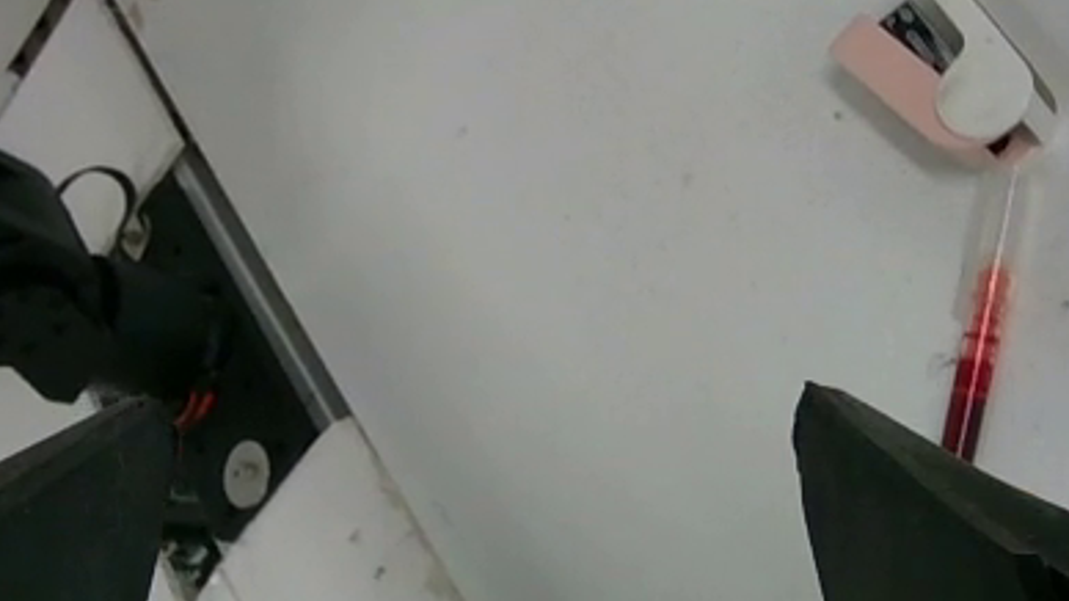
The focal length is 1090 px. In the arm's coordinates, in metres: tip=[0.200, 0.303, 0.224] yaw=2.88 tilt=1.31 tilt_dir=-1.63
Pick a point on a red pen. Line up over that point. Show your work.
Red pen: pixel (995, 230)
Spot straight below the gripper: (951, 554)
Error right in the image ~ 0.027 m
Error up in the image ~ 0.088 m
Image right, in the arm's axes = (cos(yaw), sin(yaw)) = (cos(2.88), sin(2.88)) = (-0.966, 0.259)
Image up, in the arm's axes = (-sin(yaw), cos(yaw)) = (-0.259, -0.966)
Move = error right * image right + error up * image up = 0.027 * (-0.966, 0.259) + 0.088 * (-0.259, -0.966) = (-0.049, -0.078) m
Target = tip + move = (0.200, 0.303) + (-0.049, -0.078) = (0.151, 0.225) m
Distance to move = sqrt((-0.049)**2 + (-0.078)**2) = 0.092 m
Lined up already (within 0.02 m)? 0.092 >= 0.02, so no
